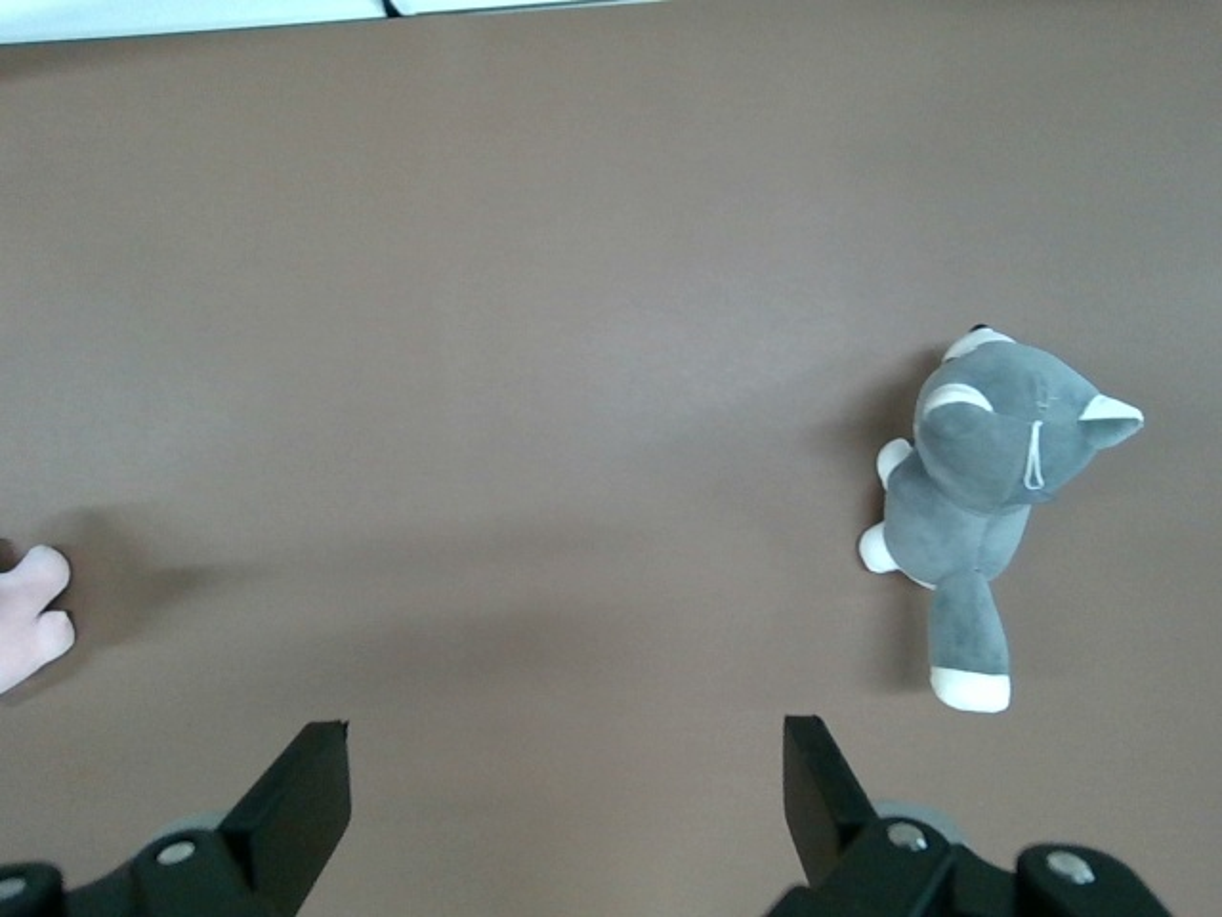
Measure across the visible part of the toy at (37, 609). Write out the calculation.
Actual size: about 10.0 cm
Edges: (37, 547), (37, 669)
Apparent size = 669 - 547 = 122 px
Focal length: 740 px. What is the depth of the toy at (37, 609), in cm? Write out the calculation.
Distance from the camera = focal length * actual size / apparent size = 740 * 10.0 / 122 = 60.7 cm
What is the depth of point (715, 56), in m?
0.598
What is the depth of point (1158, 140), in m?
0.596
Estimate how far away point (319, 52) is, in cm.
60.2
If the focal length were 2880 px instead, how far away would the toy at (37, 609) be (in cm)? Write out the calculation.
Distance from the camera = focal length * actual size / apparent size = 2880 * 10.0 / 122 = 236.1 cm
